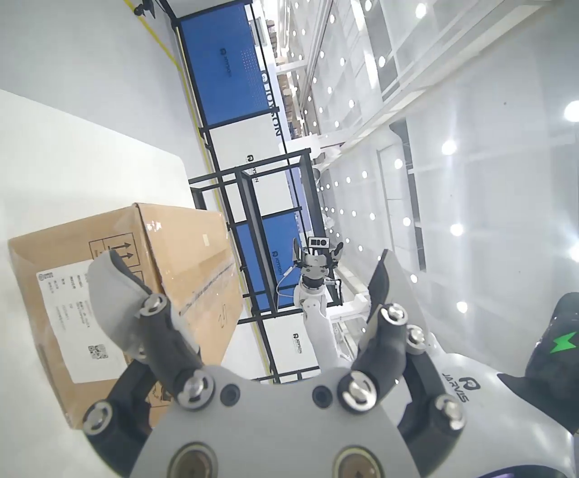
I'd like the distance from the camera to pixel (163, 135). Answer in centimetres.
About 196 centimeters.

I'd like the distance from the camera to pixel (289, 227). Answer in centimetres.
About 322 centimeters.

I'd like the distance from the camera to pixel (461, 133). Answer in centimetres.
About 337 centimeters.

